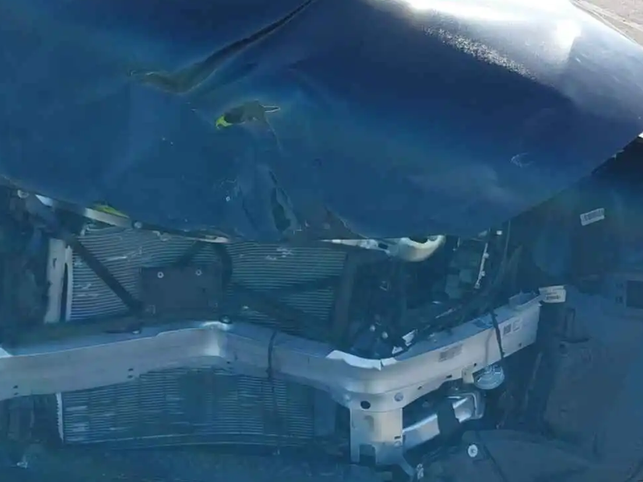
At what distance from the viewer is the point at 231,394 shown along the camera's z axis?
305 centimetres

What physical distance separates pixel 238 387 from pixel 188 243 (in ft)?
1.37

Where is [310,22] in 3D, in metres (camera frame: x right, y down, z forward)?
(-0.03, -0.54, 2.73)

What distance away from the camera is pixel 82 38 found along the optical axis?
9.19 feet

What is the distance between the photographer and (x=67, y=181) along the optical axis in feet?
8.70

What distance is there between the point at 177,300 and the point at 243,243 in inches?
9.1

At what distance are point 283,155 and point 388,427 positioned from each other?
72cm

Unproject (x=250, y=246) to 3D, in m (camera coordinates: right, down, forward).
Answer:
(-0.19, 0.01, 2.99)

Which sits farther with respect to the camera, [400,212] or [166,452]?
[166,452]

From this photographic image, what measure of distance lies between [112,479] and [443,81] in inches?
53.7

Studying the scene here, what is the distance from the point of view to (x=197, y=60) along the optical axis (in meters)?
2.67

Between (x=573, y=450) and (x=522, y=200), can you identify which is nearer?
(x=522, y=200)

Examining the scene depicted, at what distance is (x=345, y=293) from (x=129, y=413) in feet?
2.35

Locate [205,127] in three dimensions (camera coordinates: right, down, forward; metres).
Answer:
(-0.28, -0.27, 2.63)

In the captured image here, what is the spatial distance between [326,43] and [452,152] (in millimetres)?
420

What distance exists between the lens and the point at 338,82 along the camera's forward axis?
2644 mm

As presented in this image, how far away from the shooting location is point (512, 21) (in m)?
3.00

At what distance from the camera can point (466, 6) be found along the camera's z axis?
305 centimetres

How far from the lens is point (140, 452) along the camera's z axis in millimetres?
3003

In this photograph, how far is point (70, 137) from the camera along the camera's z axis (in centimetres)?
271
